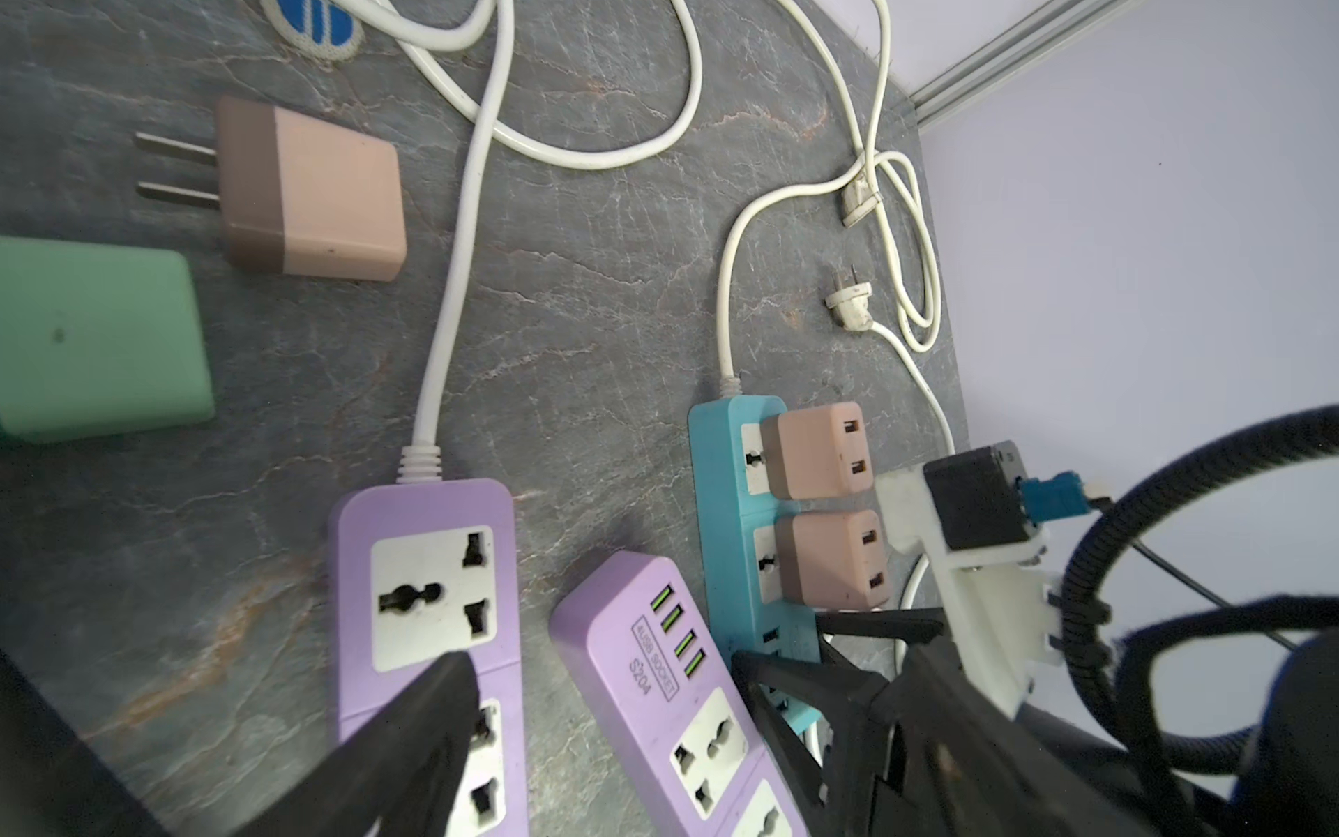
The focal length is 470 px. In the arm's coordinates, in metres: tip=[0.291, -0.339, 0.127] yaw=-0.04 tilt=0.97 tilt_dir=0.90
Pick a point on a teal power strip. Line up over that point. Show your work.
Teal power strip: pixel (760, 623)
Where the gripper would land: (512, 632)
Error right in the picture ≈ 0.122 m
Error up in the picture ≈ -0.009 m
Picture right, in the arm's axes = (cos(yaw), sin(yaw)) = (cos(-0.04), sin(-0.04)) = (0.999, -0.040)
Picture up, in the arm's axes = (-sin(yaw), cos(yaw)) = (0.040, 0.999)
Move = error right · picture right + error up · picture up = 0.122 · (0.999, -0.040) + (-0.009) · (0.040, 0.999) = (0.122, -0.014) m
Target = tip + move = (0.291, -0.339) + (0.122, -0.014) = (0.413, -0.353) m
Length of the move = √(0.122² + (-0.014)²) = 0.123 m
Lined up already (within 0.02 m)? 0.123 ≥ 0.02, so no
